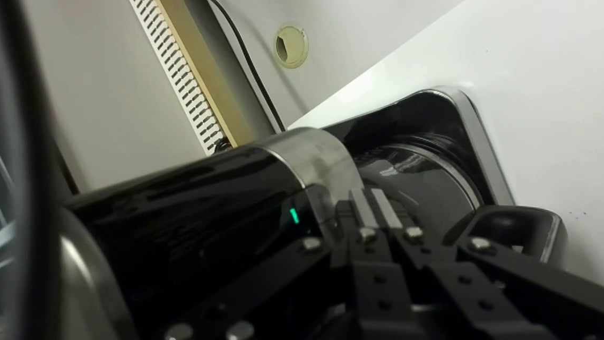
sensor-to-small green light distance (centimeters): 15.8
